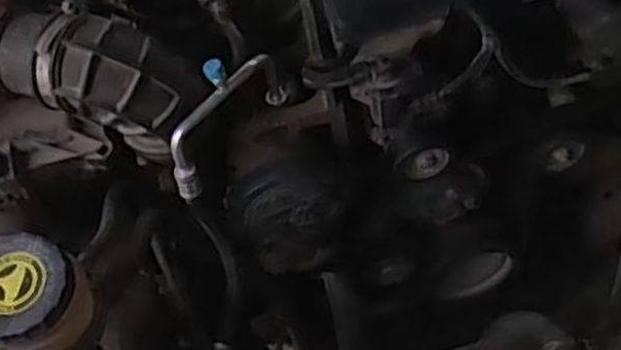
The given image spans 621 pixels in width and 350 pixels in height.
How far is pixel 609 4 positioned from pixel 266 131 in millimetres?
368

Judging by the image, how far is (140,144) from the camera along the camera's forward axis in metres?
0.741

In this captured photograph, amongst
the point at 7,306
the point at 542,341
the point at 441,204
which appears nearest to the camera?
the point at 7,306

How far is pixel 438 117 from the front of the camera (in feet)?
2.598

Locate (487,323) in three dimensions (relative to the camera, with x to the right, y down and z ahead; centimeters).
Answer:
(27.7, 23.1, 117.6)

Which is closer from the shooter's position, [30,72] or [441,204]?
[30,72]

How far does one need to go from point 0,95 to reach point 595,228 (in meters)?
0.985

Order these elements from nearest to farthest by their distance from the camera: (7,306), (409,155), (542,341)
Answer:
(7,306), (409,155), (542,341)

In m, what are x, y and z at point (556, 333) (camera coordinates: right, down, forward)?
(0.370, 0.236, 1.127)

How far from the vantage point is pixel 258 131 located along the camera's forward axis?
2.620 feet

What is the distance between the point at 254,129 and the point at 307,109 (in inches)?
2.40

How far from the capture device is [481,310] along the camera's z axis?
3.863 ft

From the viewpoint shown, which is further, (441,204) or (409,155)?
(441,204)

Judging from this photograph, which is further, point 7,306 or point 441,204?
point 441,204

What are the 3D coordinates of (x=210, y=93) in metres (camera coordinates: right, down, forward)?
(-0.096, -0.079, 0.731)

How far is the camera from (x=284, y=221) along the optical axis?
2.684 ft

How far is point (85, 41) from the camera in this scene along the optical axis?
0.668 metres

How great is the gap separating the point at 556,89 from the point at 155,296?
0.548 m

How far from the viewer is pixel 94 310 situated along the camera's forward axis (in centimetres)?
71.4

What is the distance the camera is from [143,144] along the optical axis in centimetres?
74.1

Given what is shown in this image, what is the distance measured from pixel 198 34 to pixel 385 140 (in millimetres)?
242

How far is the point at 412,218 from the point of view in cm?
94.9

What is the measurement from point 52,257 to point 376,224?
0.439m
